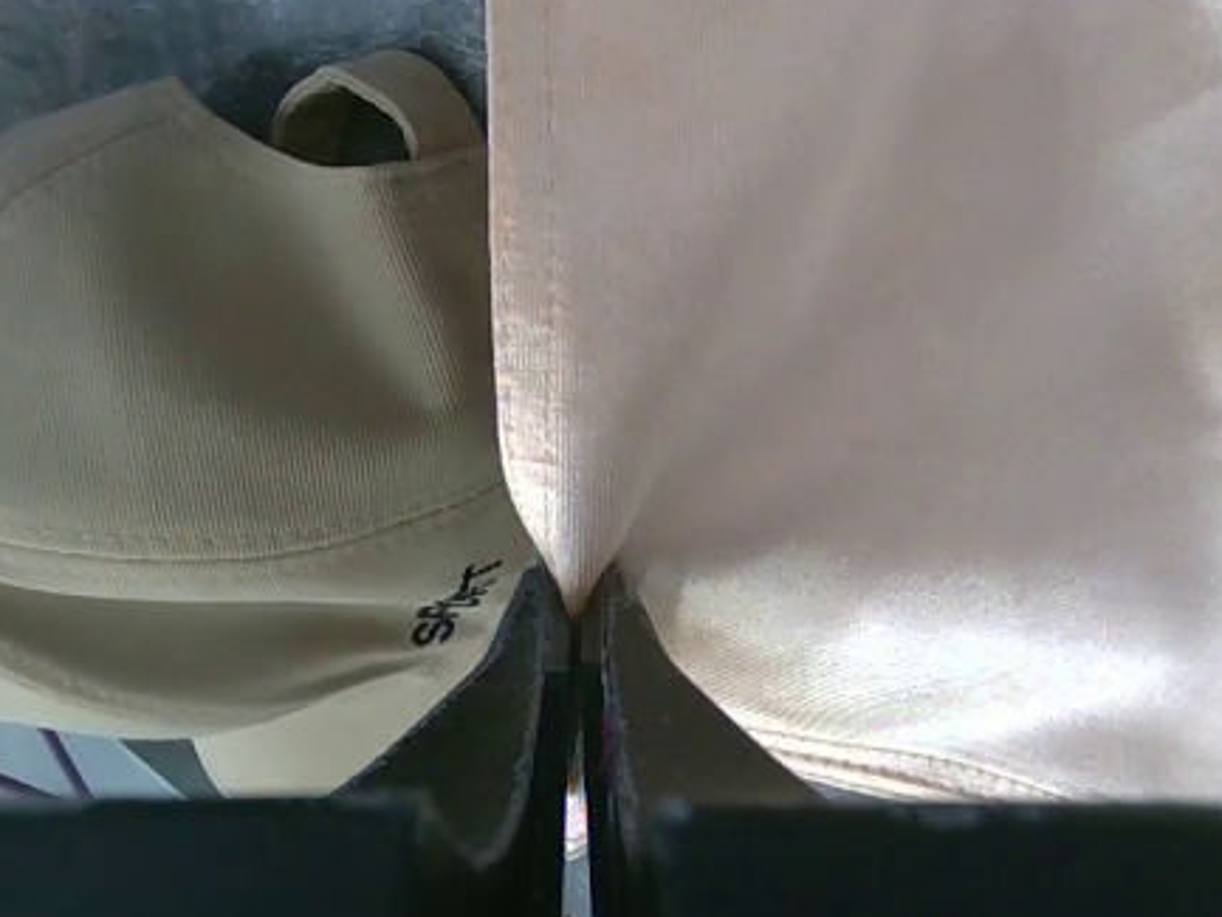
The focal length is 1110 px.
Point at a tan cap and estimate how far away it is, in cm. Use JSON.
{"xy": [139, 466], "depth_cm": 19.8}
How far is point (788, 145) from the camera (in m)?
0.15
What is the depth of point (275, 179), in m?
0.21
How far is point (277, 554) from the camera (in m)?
0.21
